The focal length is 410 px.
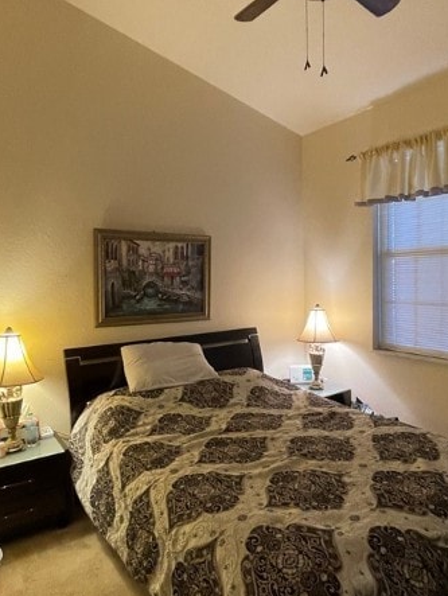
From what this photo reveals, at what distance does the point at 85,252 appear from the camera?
2.85 metres

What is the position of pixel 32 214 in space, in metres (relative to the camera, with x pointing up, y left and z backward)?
(0.53, 1.22, -2.67)

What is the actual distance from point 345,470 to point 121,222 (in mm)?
2164

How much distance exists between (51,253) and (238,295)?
1525 mm

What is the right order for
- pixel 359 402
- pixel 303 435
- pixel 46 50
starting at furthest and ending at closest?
pixel 359 402 > pixel 46 50 > pixel 303 435

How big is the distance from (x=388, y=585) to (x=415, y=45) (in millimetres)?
2822

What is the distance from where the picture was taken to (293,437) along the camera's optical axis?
2.10 metres

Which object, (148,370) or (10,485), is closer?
(10,485)

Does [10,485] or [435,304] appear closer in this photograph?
[10,485]

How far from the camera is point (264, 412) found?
250 cm

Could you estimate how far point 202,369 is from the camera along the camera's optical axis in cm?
296

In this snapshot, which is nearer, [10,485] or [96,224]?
[10,485]

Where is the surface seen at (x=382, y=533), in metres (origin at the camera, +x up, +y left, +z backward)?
(-0.76, -0.51, -1.33)

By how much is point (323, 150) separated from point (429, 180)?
1.15 metres

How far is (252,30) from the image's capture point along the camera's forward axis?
263 cm

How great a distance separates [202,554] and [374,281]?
2550 mm

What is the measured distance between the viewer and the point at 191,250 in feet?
10.6

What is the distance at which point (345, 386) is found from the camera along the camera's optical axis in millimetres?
3499

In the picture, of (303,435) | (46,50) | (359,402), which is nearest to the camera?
(303,435)

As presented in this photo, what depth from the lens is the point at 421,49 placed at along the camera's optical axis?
2560 mm

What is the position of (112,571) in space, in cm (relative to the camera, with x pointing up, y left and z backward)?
(-140, 57, -212)

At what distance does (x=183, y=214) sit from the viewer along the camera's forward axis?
127 inches

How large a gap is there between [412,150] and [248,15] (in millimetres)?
1575
